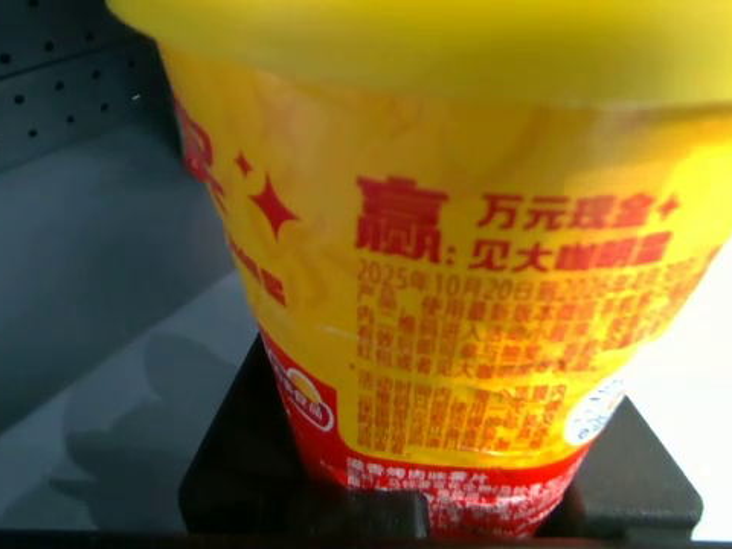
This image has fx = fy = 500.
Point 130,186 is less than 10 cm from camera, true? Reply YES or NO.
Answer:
NO
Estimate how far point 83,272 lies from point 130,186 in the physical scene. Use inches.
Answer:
I get 2.9 in.
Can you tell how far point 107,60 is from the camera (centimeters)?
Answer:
Its depth is about 31.2 cm.
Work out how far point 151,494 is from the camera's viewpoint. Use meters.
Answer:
Depth: 0.207 m.
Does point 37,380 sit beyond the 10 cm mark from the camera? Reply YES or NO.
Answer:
YES
